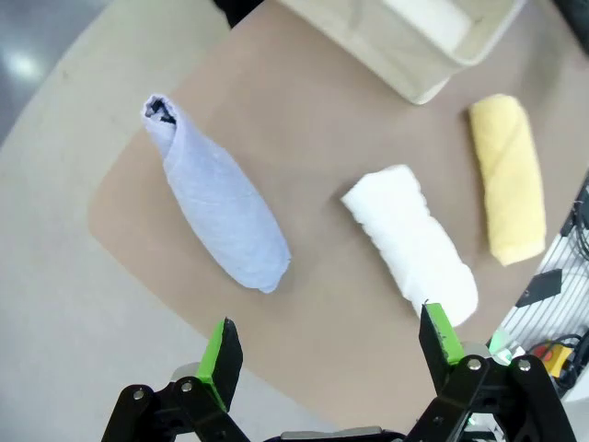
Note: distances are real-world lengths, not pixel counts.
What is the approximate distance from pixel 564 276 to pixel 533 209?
1.463ft

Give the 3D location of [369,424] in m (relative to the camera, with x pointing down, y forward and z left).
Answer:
(0.314, 0.448, -0.121)

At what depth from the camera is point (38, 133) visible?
120.2cm

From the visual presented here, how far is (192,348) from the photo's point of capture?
1.309 metres

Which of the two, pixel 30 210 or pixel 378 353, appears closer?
pixel 378 353

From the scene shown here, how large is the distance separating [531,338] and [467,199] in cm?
47.2

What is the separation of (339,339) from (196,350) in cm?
106.6

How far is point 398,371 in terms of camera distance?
17.43 inches

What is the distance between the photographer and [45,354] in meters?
1.276

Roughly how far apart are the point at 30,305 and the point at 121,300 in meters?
0.571

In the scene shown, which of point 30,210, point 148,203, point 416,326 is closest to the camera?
point 148,203

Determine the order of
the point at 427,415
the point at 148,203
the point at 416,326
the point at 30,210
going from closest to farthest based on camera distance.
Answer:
1. the point at 427,415
2. the point at 148,203
3. the point at 416,326
4. the point at 30,210

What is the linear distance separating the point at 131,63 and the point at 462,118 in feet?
4.405

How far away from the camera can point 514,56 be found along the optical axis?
0.424 meters

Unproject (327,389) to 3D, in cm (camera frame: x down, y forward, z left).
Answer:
(23.8, 43.8, -5.0)

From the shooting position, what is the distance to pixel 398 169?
1.153 feet

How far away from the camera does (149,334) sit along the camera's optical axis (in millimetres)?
1293

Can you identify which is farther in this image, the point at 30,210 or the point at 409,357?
the point at 30,210

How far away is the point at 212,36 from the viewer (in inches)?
48.30

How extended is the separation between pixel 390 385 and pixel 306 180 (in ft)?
1.063

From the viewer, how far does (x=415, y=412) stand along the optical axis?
452 mm

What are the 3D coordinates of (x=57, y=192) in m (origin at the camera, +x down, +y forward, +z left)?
(-0.139, 1.225, 1.047)

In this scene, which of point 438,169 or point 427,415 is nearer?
point 427,415
